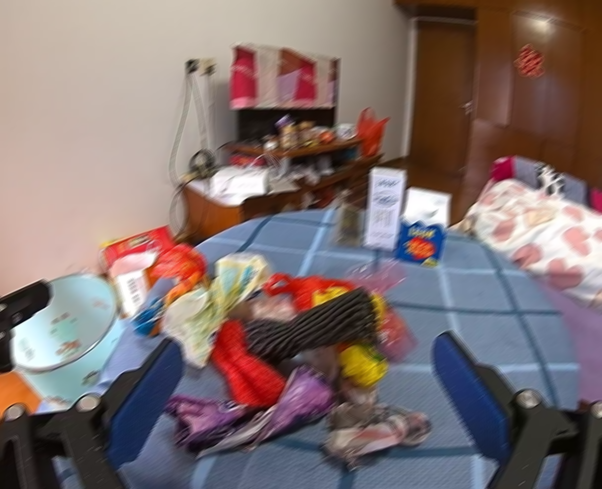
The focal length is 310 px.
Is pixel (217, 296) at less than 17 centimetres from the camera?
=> No
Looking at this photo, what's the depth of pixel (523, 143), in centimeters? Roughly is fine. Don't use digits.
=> Two hundred forty-six centimetres
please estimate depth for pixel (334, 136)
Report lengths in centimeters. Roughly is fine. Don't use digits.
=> One hundred eighty-nine centimetres
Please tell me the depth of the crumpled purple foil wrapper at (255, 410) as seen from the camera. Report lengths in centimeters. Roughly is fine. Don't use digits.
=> Twenty-one centimetres
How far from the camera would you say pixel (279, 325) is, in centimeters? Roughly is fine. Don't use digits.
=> Twenty-seven centimetres
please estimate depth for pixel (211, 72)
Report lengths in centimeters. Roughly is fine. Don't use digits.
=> One hundred forty-six centimetres
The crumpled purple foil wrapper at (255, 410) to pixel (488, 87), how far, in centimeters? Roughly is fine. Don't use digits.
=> Three hundred fifty-five centimetres
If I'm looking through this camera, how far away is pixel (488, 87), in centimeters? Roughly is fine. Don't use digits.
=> Two hundred forty-nine centimetres
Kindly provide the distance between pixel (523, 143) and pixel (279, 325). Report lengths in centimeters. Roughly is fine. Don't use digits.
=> Three hundred forty-one centimetres
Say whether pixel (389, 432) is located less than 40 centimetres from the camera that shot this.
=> Yes
